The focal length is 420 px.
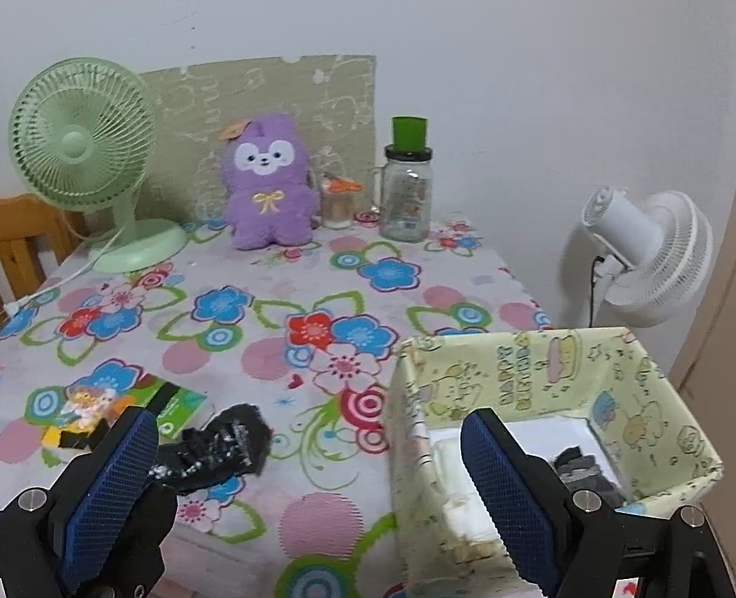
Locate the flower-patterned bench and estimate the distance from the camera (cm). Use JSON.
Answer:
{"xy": [312, 309], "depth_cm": 48.5}

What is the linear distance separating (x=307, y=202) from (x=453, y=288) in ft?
0.85

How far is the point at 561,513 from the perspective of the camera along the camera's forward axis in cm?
7.2

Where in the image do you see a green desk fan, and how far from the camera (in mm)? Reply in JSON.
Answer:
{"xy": [84, 153], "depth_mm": 416}

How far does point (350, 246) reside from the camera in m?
0.63

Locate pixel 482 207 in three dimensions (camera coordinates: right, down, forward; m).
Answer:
(0.231, -0.180, 0.802)

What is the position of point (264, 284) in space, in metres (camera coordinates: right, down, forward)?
(-0.134, -0.020, 0.534)

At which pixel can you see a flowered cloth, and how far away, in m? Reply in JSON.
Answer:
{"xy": [244, 337], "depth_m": 0.438}

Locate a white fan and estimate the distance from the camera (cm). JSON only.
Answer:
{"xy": [645, 255], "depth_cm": 67.9}

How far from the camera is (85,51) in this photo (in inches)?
20.20

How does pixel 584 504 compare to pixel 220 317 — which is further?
pixel 220 317

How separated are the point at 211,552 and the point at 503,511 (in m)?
0.22

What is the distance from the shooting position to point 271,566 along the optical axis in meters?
0.23

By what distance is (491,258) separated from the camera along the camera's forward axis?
0.62 meters

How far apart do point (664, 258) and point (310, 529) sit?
74.7cm

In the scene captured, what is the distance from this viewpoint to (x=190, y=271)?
0.56 m

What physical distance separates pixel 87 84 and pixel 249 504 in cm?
50.4

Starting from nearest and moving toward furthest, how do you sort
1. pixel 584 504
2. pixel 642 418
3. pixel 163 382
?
pixel 584 504 → pixel 642 418 → pixel 163 382

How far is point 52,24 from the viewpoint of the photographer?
0.46 metres

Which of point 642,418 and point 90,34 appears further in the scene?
point 90,34

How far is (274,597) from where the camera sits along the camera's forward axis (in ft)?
0.69

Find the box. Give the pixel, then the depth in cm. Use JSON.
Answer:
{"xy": [652, 377], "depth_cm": 25.7}
